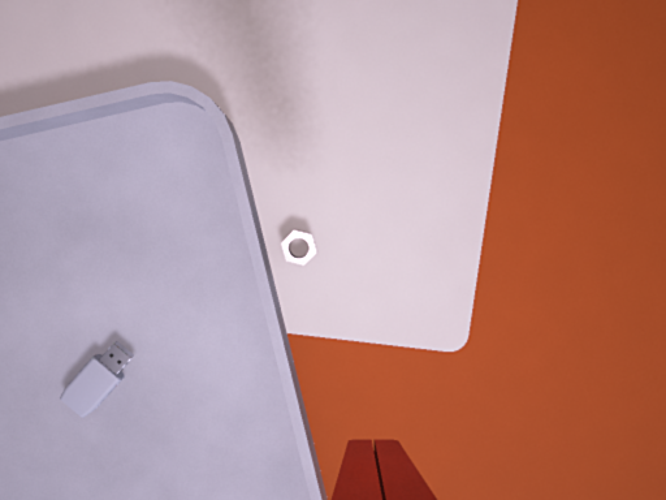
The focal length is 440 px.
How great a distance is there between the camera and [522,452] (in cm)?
25.0

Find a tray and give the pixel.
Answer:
(150, 283)

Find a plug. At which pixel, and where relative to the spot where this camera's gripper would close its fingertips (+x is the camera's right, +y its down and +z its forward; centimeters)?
(96, 380), offset (-13.3, 0.9, 9.8)

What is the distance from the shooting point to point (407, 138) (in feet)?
0.767

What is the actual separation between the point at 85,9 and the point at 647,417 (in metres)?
0.372

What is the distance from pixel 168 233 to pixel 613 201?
0.238m

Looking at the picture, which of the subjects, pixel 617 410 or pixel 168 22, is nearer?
pixel 168 22

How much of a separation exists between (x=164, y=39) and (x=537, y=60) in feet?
0.638

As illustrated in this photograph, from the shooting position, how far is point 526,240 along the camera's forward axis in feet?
0.791

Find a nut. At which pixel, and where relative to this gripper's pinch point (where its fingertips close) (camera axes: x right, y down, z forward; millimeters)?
[294, 258], offset (-31, -54, 97)

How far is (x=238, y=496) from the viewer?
243mm

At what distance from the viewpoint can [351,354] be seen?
244 millimetres

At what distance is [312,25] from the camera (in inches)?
9.01

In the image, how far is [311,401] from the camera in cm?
24.5

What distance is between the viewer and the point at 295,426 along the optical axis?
224 millimetres

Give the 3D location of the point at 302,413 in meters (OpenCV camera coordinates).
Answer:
(-0.016, 0.084, 0.229)

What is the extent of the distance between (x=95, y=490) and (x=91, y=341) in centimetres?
8.2

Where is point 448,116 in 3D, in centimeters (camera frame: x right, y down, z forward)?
(6.0, -7.0, 23.3)
